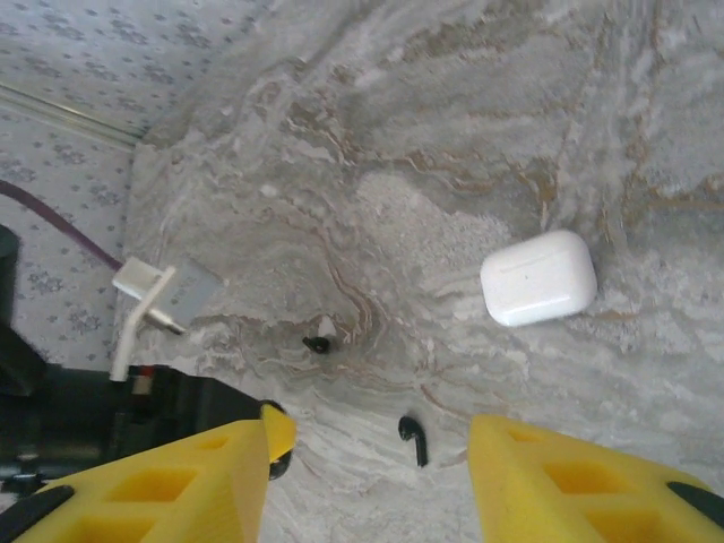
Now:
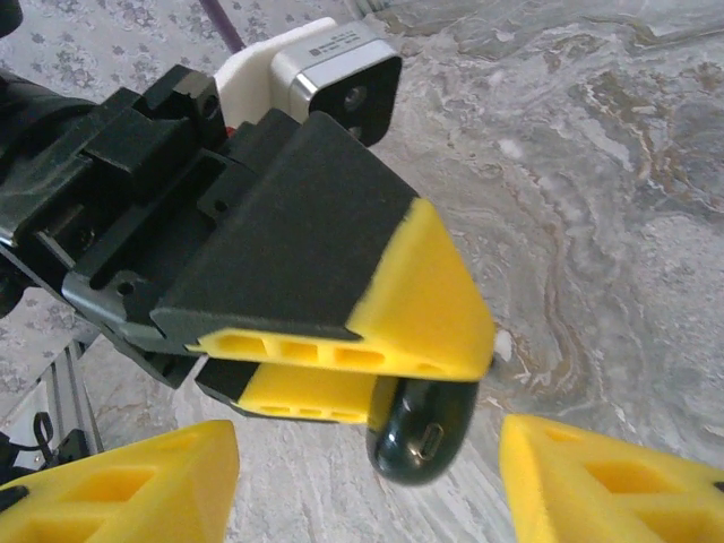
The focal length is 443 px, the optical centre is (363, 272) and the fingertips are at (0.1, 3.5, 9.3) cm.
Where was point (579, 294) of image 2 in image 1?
[348, 262]
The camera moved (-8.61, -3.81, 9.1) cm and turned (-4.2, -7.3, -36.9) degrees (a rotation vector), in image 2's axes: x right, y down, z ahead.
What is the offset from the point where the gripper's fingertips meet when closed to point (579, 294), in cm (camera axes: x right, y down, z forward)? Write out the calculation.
Same point in image 1: (348, 262)
Lens distortion: small
Corrected for the turn = (348, 262) rotated by (4.2, 7.3, 36.9) degrees = (420, 242)
Shift in x = 420 - 579 = -159 px
Pixels from centre = 420 - 363 = 57 px
Depth = (focal length * move right - pixels from centre * move ahead) / shift = (443 * (-8.61) - 57 * 9.1) / (-159) = (-3814.23 - 518.7) / (-159) = -4332.93 / (-159) = 27.3 cm
Right of the camera = (x - centre x) * depth / focal length = (579 - 363) * 27.3 / 443 = 13.3 cm
Down from the camera = (y - centre y) * depth / focal length = (294 - 272) * 27.3 / 443 = 1.4 cm
Offset = (right, down, depth) - fingertips = (13.3, 1.4, 27.3) - (0.1, 3.5, 9.3) = (13.2, -2.1, 18.0) cm
Between the fingers? no
